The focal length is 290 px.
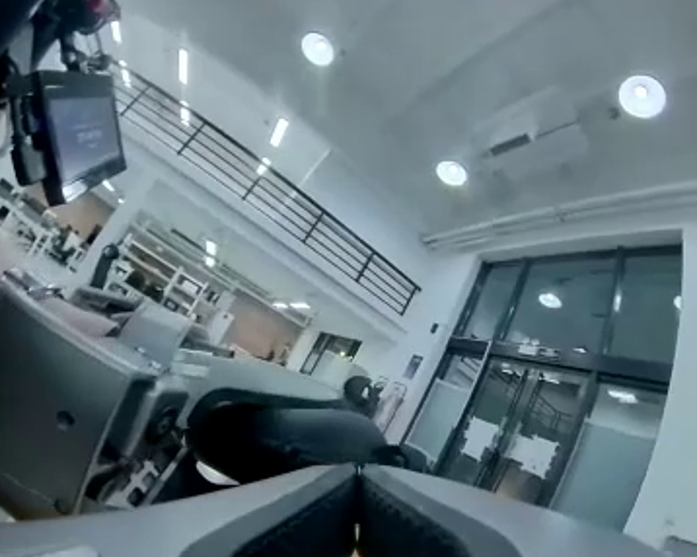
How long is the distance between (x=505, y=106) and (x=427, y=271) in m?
3.502

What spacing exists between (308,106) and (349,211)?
2.196m

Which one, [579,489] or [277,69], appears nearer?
[579,489]

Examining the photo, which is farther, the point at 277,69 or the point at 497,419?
the point at 277,69

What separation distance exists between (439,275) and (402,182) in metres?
2.058

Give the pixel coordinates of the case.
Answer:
(273,425)

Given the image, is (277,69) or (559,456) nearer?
(559,456)

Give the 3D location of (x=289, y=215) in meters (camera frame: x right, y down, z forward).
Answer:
(-1.068, -1.152, 5.300)

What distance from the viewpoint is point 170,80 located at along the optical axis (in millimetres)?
5106

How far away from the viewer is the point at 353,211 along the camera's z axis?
5.787 meters

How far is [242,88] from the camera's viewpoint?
5234 millimetres

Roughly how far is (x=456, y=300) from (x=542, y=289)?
1.486 meters

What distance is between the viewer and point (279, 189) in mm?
5102

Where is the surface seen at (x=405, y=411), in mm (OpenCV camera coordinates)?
(962, 2223, 4529)

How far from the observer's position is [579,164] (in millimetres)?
3564

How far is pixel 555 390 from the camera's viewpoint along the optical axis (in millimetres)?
2982

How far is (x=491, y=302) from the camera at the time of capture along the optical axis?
4.814m

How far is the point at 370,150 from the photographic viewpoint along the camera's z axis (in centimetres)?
568.5
